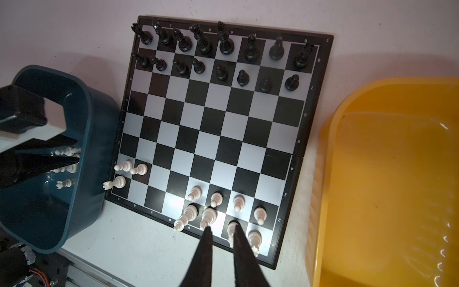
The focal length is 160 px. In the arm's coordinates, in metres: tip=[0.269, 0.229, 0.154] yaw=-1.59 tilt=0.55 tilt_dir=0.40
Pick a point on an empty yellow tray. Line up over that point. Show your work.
Empty yellow tray: at (385, 174)
Going straight down, the gripper lands at: (241, 185)
Offset right in the picture: about 0.170 m
Offset up in the picture: about 0.018 m
Picture right, in the arm's axes = (cos(yaw), sin(yaw)) = (cos(-1.59), sin(-1.59)) = (-0.019, -1.000)
Picture up, in the arm's axes = (-sin(yaw), cos(yaw)) = (1.000, -0.019)
Move = offset right * picture right + offset up * picture up = 0.170 * (-0.019, -1.000) + 0.018 * (1.000, -0.019) = (0.015, -0.170) m
Target = tip + move = (0.269, 0.229) + (0.015, -0.170) = (0.284, 0.059) m
Length of the move = sqrt(0.015^2 + (-0.170)^2) = 0.171 m
Already lined up (within 0.02 m)? 0.171 >= 0.02, so no
